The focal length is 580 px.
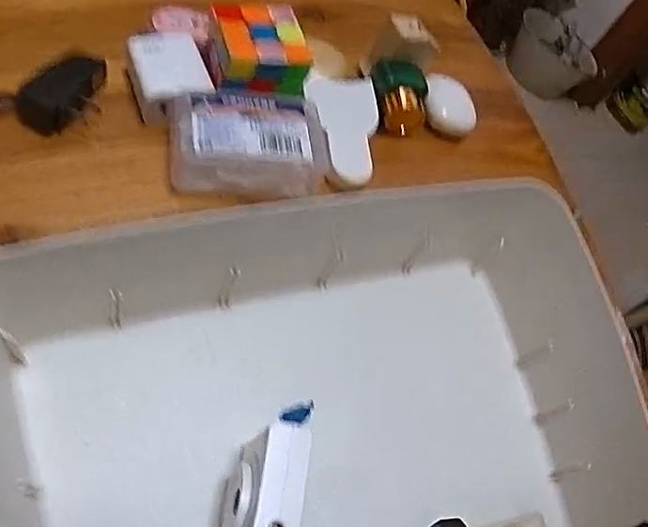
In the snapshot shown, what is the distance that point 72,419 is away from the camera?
0.821ft

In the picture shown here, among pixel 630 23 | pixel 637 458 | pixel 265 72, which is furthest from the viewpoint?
pixel 630 23

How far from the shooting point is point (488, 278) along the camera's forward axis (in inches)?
14.60

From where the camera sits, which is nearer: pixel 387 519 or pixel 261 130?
pixel 387 519

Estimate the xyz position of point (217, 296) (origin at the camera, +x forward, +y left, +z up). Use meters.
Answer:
(0.295, 0.055, -0.017)

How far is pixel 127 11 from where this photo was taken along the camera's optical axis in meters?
0.391

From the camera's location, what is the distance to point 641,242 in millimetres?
1544

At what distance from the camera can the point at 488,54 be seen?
0.516 meters

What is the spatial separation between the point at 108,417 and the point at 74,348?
3.9 centimetres

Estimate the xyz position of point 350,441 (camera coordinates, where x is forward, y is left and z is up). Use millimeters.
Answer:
(295, -16, -93)

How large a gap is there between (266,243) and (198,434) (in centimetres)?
9.9

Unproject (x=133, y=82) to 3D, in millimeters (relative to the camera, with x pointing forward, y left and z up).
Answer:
(339, 114, 118)

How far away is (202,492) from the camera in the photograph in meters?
0.257

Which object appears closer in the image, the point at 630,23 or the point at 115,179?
the point at 115,179

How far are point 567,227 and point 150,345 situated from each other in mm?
238

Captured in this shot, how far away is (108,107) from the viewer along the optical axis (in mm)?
344

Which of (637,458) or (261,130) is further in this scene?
(261,130)

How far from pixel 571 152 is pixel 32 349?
164.2 cm

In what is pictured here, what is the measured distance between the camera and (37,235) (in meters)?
0.289

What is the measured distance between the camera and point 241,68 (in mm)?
329

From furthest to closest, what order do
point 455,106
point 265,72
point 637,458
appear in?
point 455,106
point 265,72
point 637,458

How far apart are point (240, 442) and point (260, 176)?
150mm

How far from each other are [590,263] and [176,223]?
0.722ft
